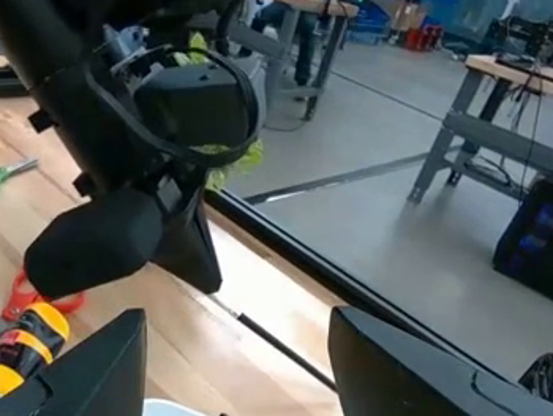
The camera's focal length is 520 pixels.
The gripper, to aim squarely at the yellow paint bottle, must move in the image down.
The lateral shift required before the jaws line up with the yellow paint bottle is 5 in left.
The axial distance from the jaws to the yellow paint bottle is 7 in.
